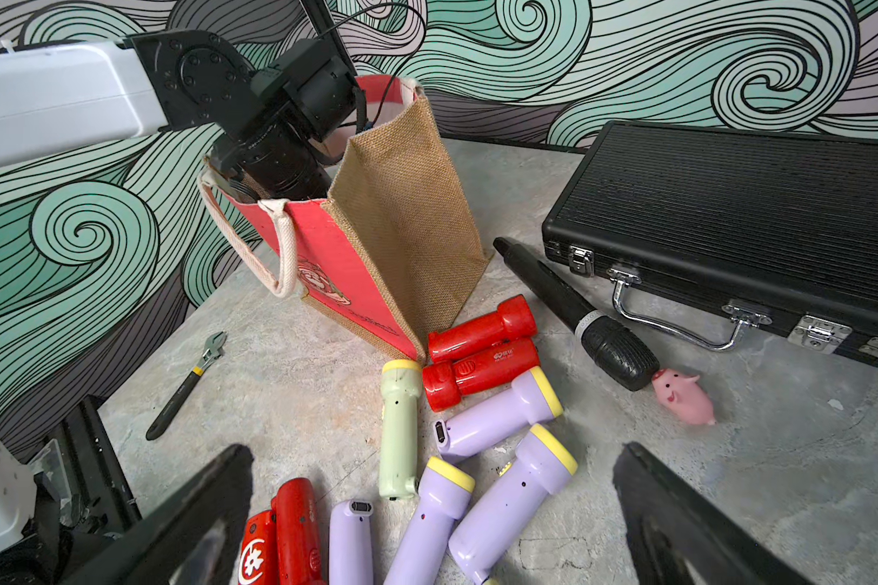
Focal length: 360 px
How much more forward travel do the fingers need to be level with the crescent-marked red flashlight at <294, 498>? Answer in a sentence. The axial distance from the jaws to the crescent-marked red flashlight at <294, 498> is 16.1 centimetres.
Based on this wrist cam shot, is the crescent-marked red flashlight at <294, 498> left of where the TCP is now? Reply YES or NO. YES
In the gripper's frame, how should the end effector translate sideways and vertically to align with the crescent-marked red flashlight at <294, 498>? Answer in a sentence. The alignment correction needed for the crescent-marked red flashlight at <294, 498> in the gripper's frame is 13.2 centimetres to the left and 27.5 centimetres down.
